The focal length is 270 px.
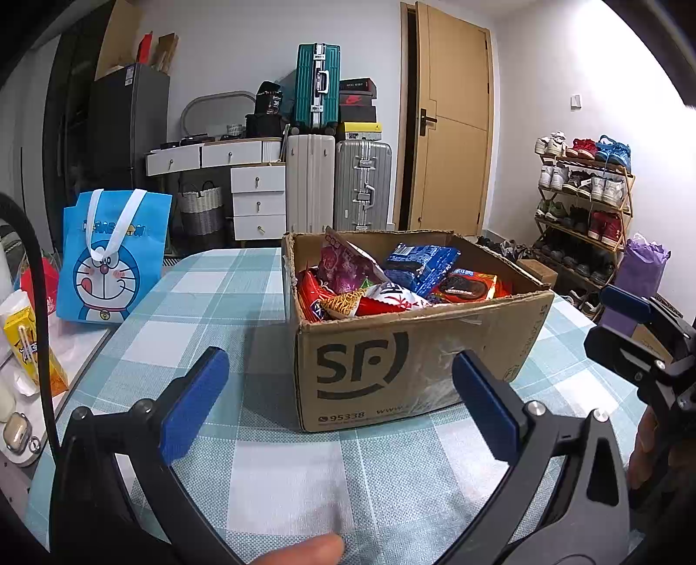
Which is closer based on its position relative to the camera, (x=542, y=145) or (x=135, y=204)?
(x=135, y=204)

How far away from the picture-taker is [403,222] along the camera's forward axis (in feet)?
8.078

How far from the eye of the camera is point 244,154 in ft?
5.109

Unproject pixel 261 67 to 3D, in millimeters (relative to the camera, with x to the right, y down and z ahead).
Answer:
(-673, -1768, 1725)

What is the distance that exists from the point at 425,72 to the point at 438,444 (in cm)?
266.5

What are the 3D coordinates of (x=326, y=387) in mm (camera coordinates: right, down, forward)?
(-8, 65, 145)

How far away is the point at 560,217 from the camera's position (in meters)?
1.331

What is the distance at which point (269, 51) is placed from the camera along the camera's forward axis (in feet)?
5.471

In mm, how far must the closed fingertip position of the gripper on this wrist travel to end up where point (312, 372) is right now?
25

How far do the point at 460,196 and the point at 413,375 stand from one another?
270.8cm

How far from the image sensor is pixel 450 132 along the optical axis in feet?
7.002

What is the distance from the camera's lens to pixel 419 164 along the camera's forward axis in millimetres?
2163

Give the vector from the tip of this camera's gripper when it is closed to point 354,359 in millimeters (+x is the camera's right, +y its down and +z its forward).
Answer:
(8, 11, 9)

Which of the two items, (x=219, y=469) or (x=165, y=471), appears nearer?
(x=165, y=471)

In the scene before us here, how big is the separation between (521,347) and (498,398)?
144 mm

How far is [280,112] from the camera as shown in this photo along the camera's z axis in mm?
1608

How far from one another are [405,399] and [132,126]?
223.6cm

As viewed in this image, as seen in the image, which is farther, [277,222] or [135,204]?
[277,222]

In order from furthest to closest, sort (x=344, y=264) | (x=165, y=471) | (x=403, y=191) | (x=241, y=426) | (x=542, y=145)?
(x=403, y=191), (x=542, y=145), (x=344, y=264), (x=241, y=426), (x=165, y=471)

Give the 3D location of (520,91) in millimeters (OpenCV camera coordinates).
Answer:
(1842, -1869, 1784)

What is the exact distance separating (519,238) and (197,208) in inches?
110.43

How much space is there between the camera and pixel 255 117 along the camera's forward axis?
151.2 centimetres

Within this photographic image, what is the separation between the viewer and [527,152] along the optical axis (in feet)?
6.381

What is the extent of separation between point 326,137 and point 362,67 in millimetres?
1051

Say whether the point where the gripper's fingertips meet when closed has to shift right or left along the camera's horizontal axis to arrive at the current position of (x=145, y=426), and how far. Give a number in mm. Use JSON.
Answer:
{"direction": "left", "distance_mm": 53}

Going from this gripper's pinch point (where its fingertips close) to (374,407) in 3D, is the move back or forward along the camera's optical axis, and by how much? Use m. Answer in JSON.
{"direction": "forward", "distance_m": 0.031}

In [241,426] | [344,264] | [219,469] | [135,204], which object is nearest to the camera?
[219,469]
